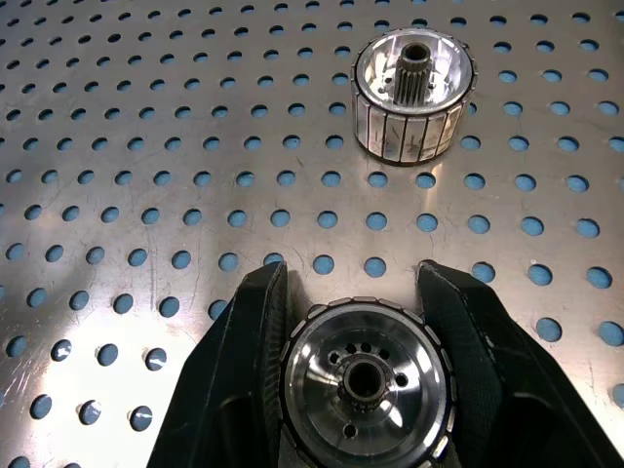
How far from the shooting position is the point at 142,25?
182 millimetres

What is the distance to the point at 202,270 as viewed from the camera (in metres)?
0.119

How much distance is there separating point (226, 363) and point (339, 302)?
0.109 feet

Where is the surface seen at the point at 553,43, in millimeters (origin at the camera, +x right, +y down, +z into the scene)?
(95, -75, 147)

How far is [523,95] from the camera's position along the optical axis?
13.7 cm

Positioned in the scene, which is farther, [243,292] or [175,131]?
[175,131]

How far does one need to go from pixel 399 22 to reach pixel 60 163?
149mm

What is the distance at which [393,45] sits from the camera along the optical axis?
120mm

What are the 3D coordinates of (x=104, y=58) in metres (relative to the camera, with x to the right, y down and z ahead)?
(-0.095, -0.083, 0.176)

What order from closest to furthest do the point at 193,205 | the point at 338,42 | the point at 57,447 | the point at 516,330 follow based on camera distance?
the point at 516,330 → the point at 57,447 → the point at 193,205 → the point at 338,42

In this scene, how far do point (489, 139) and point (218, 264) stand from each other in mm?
100

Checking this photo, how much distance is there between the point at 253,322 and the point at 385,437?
0.038m

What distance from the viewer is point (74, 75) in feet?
0.564

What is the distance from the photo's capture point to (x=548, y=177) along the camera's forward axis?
0.121 metres

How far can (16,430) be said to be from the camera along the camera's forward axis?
4.08 inches

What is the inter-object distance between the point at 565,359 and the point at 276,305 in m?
0.075

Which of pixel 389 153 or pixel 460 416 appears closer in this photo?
pixel 460 416

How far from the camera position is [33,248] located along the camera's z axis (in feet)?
0.428

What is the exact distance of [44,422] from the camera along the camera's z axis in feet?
0.341

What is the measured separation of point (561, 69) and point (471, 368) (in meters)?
0.129

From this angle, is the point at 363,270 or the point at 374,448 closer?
the point at 374,448

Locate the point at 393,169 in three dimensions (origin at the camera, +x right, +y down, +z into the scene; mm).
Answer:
(29, -22, 129)

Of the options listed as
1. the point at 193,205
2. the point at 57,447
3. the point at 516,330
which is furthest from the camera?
the point at 193,205
